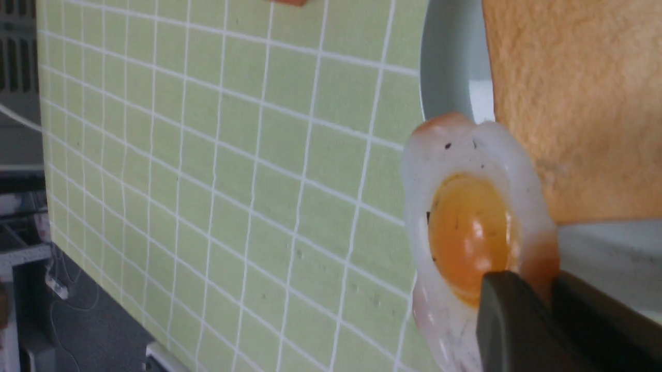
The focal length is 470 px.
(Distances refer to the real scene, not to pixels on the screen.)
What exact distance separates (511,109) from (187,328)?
1.229ft

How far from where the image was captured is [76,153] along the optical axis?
55.8cm

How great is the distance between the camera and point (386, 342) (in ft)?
0.96

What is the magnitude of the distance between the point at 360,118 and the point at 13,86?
2.301 feet

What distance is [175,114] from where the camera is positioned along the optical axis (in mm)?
414

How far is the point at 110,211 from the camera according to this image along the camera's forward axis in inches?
20.43

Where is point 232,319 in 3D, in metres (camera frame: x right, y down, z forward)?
(-0.091, 0.105, 0.397)

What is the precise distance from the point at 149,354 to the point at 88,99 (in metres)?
0.28

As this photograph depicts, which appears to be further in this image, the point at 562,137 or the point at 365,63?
the point at 365,63

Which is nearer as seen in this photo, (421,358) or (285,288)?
(421,358)

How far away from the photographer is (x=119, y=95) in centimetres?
47.3

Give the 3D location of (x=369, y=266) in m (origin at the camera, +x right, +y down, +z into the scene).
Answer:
(0.018, 0.046, 0.294)

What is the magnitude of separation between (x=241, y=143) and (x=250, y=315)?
0.458 ft

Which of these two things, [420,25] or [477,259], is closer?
[477,259]

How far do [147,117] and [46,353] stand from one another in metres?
2.17

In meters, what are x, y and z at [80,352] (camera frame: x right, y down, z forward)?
(-1.036, 0.629, 1.878)

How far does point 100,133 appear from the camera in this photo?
0.51 m

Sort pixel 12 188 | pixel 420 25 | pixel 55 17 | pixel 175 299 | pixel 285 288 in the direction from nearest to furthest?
pixel 420 25 → pixel 285 288 → pixel 175 299 → pixel 55 17 → pixel 12 188

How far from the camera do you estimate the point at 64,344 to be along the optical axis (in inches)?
78.04

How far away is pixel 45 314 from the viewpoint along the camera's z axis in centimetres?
208.1

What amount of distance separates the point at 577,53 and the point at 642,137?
0.04 m

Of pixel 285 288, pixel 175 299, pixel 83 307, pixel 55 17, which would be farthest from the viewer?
pixel 83 307

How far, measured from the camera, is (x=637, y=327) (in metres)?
0.08
